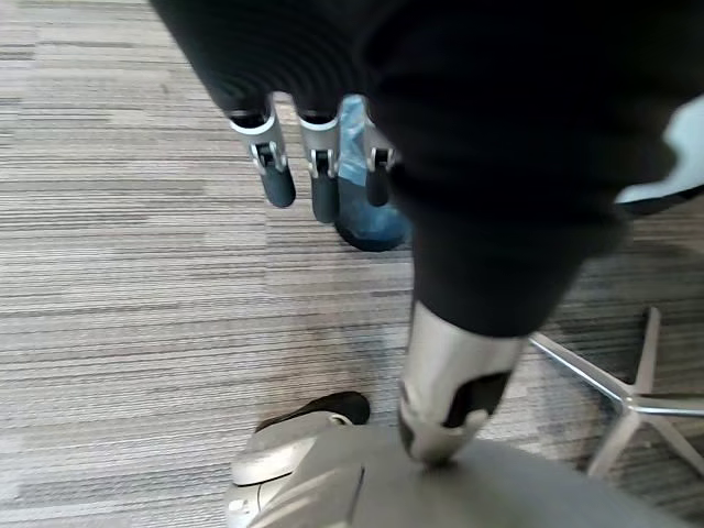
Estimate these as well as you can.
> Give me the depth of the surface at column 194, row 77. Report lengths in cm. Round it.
about 71 cm
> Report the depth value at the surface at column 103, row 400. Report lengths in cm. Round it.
about 50 cm
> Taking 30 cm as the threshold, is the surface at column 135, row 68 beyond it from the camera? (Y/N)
Y
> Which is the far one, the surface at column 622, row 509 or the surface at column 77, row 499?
the surface at column 77, row 499
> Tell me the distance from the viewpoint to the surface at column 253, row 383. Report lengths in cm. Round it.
about 54 cm
